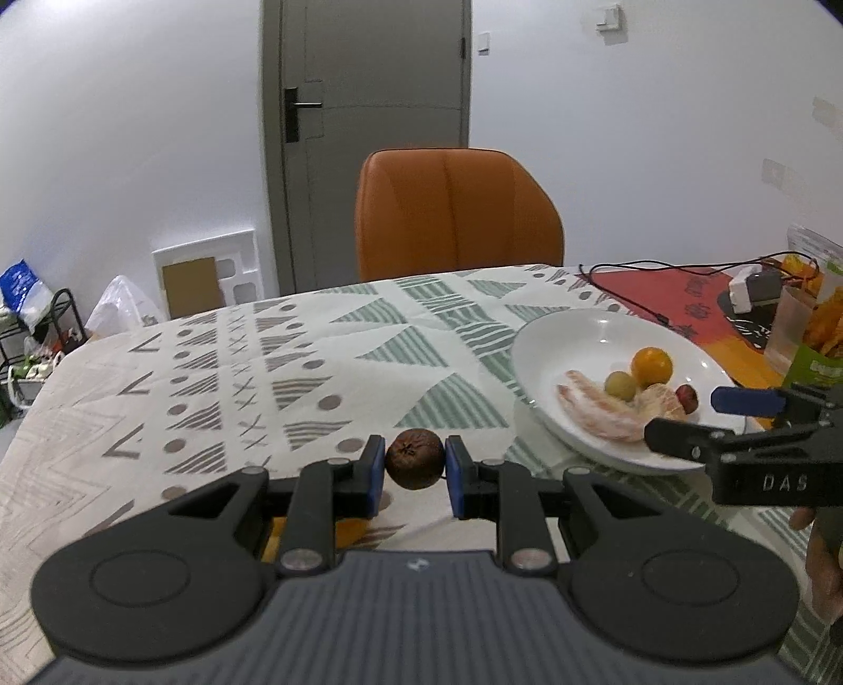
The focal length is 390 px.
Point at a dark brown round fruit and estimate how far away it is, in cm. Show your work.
Position in the image: (417, 452)
Edges: (415, 429), (415, 489)
Size in the image = 489 - 429 = 60 px
True size: about 2.2 cm
Depth = focal length * true size / size in the image = 390 * 2.2 / 60 = 14.3 cm
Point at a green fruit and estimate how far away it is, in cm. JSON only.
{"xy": [621, 386], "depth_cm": 28.3}
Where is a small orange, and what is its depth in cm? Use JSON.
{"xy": [651, 364], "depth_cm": 29.2}
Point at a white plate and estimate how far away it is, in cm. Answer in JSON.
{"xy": [598, 343], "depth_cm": 34.8}
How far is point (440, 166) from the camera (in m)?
0.759
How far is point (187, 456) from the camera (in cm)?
23.8
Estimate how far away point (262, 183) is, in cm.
140.3
